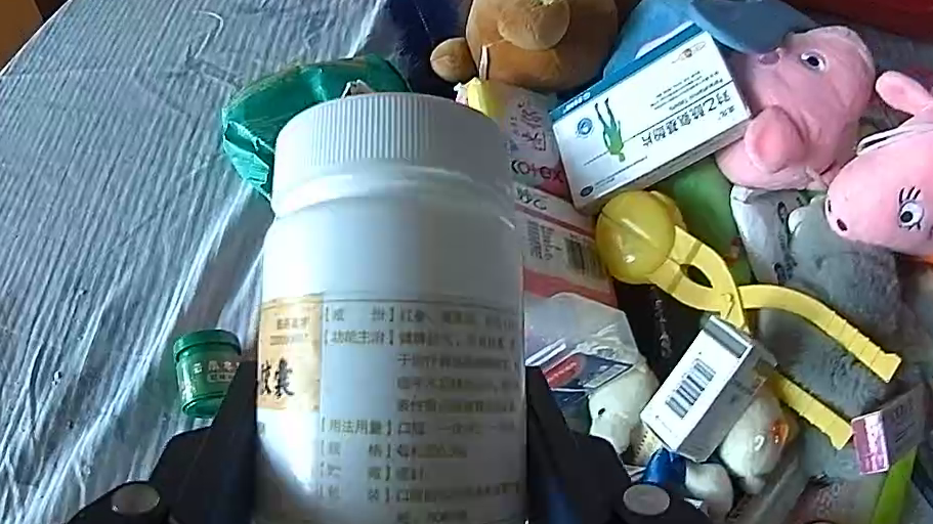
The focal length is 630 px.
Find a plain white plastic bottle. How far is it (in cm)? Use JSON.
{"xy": [393, 416], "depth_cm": 8.4}
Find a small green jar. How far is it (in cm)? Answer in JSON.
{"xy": [206, 356], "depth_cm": 34.5}
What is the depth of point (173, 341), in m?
0.385
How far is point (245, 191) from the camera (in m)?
0.450
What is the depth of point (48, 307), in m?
0.408
